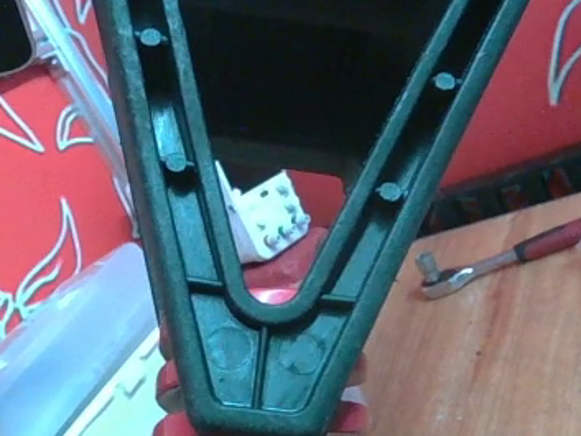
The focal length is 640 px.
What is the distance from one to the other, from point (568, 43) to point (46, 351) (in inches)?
22.16

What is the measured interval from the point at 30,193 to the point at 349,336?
2.548 ft

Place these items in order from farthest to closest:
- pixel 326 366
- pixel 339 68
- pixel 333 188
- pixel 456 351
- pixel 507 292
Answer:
pixel 333 188 → pixel 507 292 → pixel 456 351 → pixel 339 68 → pixel 326 366

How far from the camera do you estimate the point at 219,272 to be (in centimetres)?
7.1

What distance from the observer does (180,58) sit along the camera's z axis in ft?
0.241

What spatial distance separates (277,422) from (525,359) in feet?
1.332

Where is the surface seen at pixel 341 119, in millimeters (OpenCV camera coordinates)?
(10, -18, 125)

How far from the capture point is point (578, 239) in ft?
1.721

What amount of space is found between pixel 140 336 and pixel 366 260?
1.852 feet

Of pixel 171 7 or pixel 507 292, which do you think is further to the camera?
pixel 507 292

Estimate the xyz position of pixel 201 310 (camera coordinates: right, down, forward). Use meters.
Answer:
(-0.010, 0.010, 0.071)

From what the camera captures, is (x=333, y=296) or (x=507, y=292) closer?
(x=333, y=296)

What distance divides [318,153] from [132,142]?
0.187 ft

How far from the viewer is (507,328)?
474mm

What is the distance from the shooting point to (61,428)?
499 mm

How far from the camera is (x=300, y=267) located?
69.8 cm

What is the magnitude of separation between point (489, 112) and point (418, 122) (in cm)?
66.7

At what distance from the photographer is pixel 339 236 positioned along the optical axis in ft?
0.239

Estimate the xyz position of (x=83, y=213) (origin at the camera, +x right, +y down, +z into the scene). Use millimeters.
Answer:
(-272, -6, 832)

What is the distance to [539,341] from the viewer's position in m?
0.443

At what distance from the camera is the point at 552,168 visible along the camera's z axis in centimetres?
67.9

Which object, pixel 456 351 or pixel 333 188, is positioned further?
pixel 333 188

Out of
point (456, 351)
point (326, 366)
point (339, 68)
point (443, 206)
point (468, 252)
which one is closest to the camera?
point (326, 366)
